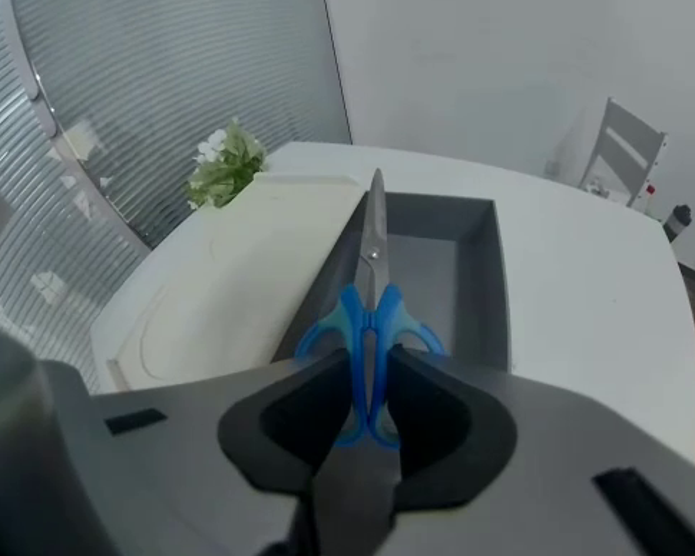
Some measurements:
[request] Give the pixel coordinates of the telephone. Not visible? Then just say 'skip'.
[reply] skip
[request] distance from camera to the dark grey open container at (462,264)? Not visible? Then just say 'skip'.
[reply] Roughly 19.7 cm
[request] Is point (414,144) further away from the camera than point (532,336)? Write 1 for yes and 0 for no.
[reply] 1
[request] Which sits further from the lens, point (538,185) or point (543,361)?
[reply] Point (538,185)
